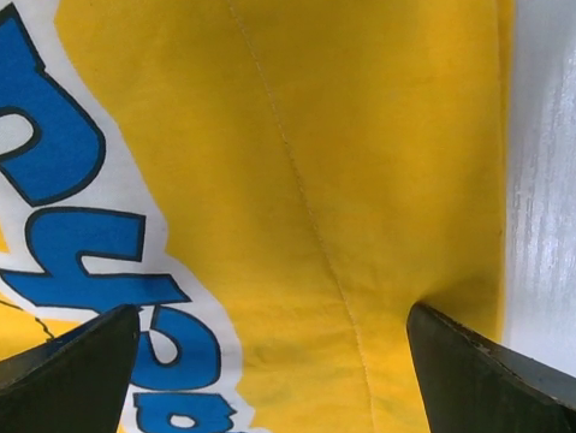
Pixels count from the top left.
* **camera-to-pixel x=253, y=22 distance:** 9.6cm
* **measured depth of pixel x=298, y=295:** 14.2cm
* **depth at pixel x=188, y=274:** 14.5cm
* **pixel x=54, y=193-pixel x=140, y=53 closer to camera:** pixel x=140, y=53
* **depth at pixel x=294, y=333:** 15.3cm
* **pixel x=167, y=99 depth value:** 11.0cm
